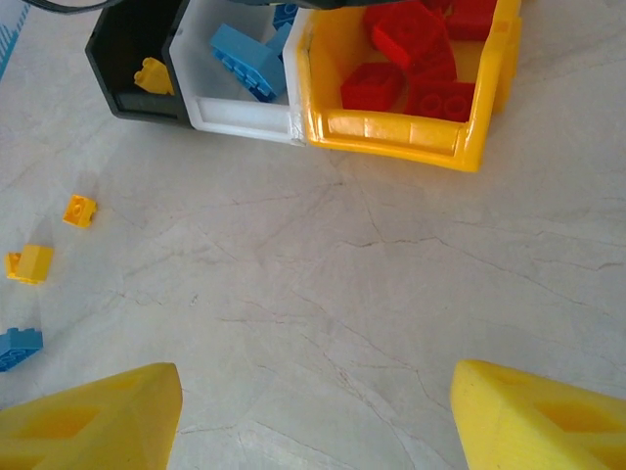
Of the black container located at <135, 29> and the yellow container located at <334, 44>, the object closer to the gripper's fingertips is the yellow container.
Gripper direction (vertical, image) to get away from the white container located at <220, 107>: down.
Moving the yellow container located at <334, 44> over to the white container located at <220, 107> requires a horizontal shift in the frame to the left.
